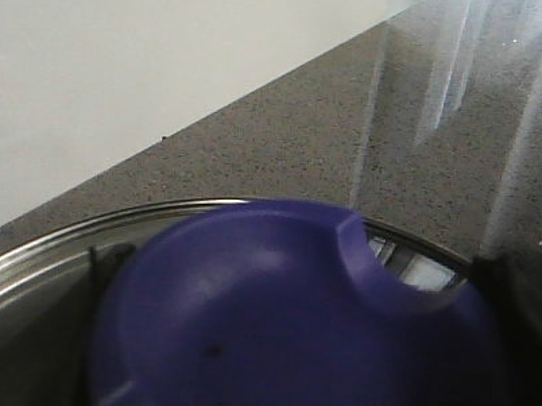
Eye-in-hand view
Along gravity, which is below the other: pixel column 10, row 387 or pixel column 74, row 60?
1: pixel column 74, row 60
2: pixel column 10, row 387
1

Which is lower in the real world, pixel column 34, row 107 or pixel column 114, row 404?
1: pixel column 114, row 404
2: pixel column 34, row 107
2

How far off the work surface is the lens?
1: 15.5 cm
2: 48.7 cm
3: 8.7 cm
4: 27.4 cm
4

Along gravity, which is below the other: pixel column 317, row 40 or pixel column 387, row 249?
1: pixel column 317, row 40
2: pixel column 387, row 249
1

